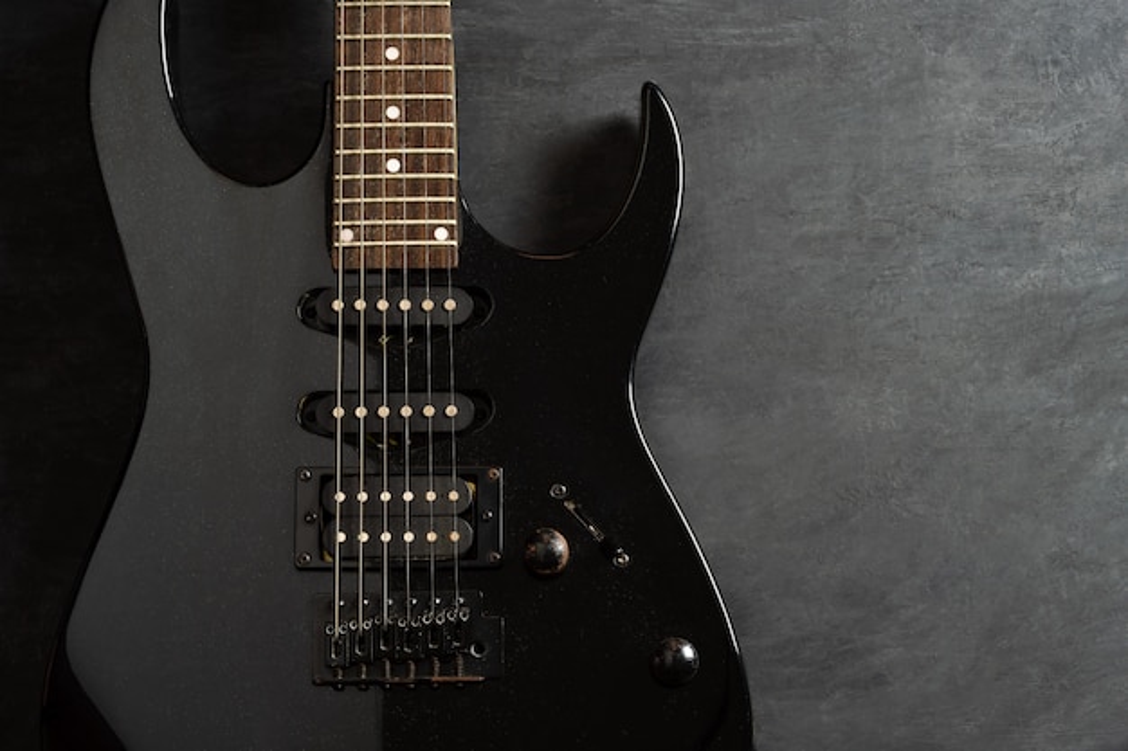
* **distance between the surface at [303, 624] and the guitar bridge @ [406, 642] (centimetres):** 4.6
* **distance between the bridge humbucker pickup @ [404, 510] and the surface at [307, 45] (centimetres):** 29.0
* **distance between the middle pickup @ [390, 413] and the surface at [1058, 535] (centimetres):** 37.2
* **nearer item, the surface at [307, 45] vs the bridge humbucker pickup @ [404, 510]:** bridge humbucker pickup @ [404, 510]
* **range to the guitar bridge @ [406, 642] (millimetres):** 907
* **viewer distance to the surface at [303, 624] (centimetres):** 90.6
